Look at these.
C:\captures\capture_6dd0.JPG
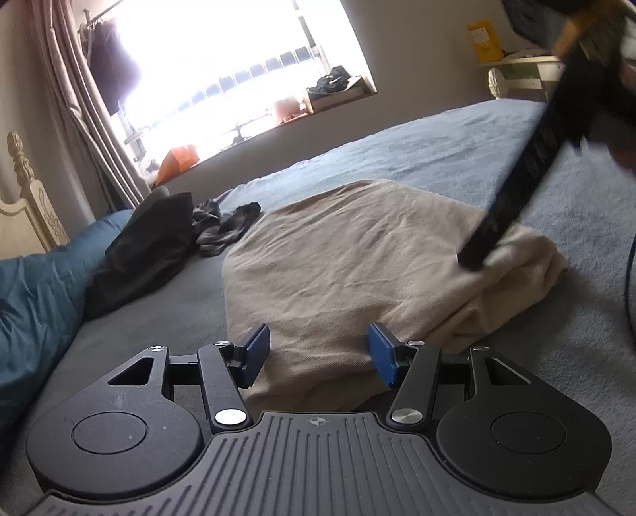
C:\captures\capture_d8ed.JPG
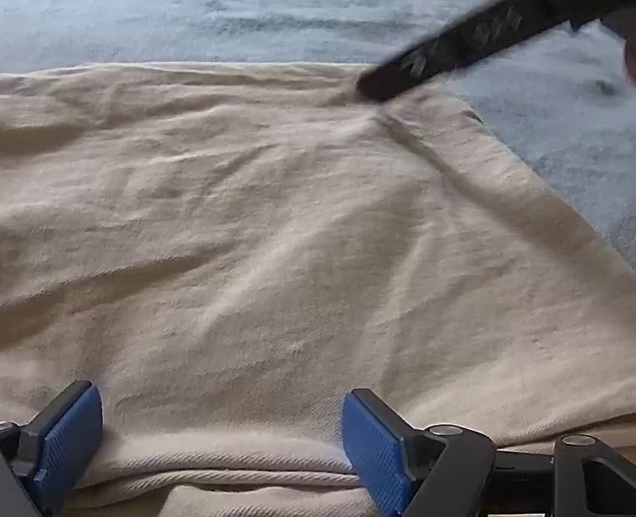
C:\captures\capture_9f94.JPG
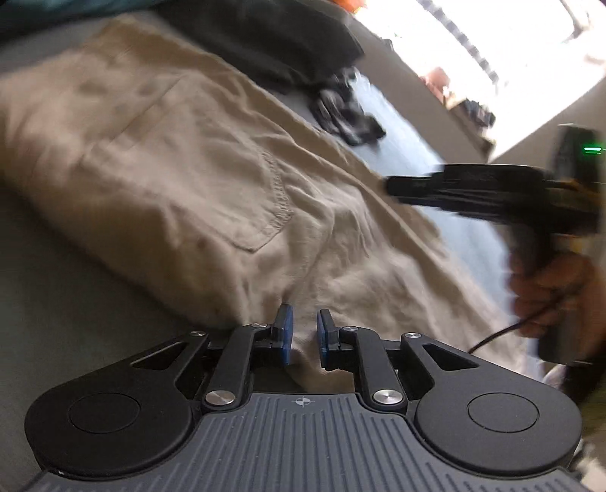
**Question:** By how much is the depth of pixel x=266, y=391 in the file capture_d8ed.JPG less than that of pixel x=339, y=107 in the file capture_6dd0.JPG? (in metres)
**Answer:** 1.30

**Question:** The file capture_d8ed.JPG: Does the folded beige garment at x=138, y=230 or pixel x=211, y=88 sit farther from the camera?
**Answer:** pixel x=211, y=88

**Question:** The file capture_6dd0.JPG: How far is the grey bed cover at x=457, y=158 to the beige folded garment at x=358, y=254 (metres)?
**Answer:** 0.33

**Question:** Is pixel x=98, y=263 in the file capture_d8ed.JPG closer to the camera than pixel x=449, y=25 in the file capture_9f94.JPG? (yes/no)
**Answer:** yes

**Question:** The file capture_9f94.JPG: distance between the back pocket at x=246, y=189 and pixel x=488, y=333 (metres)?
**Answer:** 0.38

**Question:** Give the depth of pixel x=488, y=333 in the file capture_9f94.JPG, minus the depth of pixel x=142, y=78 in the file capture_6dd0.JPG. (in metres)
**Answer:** -1.12

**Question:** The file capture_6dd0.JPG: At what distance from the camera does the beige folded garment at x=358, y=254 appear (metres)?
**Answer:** 0.23

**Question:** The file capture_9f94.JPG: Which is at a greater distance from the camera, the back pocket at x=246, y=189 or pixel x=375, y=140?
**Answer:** pixel x=375, y=140

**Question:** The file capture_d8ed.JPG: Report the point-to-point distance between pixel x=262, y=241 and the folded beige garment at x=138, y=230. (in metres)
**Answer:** 0.04

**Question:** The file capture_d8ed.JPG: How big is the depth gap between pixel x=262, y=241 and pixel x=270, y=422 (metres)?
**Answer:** 0.06

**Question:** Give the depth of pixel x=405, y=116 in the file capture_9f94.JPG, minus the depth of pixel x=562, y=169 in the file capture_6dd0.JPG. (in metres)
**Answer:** 1.03

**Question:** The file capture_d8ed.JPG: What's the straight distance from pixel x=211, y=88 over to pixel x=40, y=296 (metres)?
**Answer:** 0.14

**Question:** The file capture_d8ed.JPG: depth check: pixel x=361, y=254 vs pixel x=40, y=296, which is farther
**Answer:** pixel x=361, y=254

